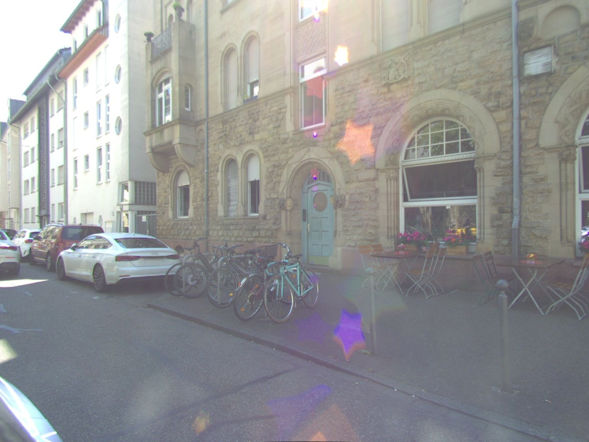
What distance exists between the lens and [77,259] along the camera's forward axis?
32.3ft

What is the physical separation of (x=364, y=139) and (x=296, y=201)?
9.79 ft

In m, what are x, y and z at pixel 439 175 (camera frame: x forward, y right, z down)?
(12.60, 5.06, -1.53)

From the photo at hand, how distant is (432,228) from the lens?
947cm

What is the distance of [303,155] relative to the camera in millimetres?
10599

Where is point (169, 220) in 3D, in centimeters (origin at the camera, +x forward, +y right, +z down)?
(1642, -547, -1)

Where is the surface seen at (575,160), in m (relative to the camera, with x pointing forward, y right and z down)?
(6.06, 4.80, -1.01)

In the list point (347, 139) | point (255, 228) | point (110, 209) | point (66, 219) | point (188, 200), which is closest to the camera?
point (347, 139)

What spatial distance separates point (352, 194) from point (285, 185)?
2.53m

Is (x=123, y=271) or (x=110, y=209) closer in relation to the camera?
(x=123, y=271)

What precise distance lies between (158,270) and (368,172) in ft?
18.3

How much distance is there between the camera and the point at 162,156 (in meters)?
16.5

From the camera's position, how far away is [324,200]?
12.1 meters

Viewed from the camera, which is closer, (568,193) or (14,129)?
(568,193)

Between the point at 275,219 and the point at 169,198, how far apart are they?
7.12m

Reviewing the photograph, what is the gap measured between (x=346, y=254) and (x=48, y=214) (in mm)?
31183

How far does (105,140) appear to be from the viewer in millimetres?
22017

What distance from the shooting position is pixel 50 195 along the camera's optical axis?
103 ft

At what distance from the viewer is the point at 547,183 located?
6269 millimetres

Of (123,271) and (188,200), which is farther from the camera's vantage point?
(188,200)

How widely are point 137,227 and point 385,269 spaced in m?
15.3

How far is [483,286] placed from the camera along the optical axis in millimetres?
7022

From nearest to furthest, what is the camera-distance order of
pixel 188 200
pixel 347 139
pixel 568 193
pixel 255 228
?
pixel 568 193 → pixel 347 139 → pixel 255 228 → pixel 188 200
